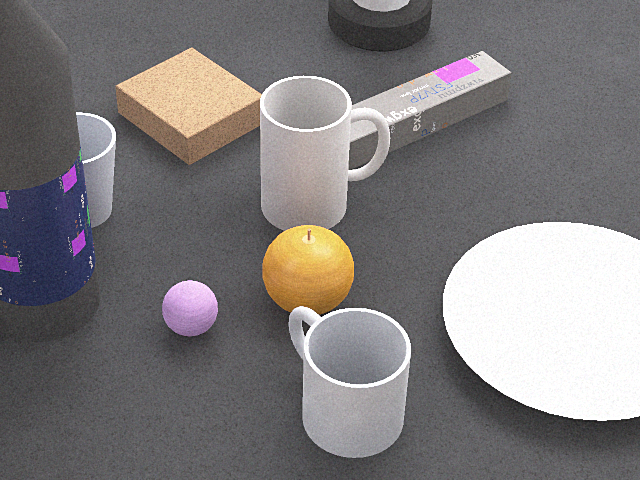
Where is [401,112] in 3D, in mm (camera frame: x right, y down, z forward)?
(73, -114, 1173)

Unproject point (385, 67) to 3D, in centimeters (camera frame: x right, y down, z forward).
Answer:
(6.4, -16.8, 128.0)

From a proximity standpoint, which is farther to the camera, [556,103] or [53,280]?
[556,103]

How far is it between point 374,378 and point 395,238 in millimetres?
164

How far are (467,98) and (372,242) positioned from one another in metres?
0.193

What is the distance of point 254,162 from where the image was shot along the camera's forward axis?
1170 mm

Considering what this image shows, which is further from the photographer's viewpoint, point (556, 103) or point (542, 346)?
point (556, 103)

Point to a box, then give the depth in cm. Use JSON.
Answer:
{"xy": [189, 105], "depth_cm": 117.6}

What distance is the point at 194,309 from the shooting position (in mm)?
987

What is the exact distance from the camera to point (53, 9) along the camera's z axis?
4.395ft

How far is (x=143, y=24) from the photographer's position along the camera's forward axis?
4.343ft

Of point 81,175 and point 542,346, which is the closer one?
point 81,175

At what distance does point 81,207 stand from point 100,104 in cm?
29.1

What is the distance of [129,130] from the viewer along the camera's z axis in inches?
47.21

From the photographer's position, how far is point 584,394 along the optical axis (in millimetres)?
972

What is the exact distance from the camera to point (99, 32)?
1.312 m

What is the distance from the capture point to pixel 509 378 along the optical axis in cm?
97.4

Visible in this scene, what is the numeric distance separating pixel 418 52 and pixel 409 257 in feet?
0.963
